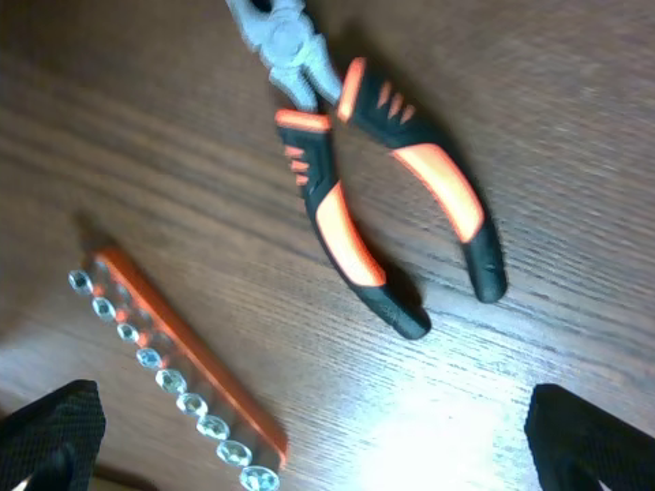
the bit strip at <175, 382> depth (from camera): 17.2 cm
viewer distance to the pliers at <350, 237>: 14.7 cm
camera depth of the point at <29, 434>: 7.0 cm
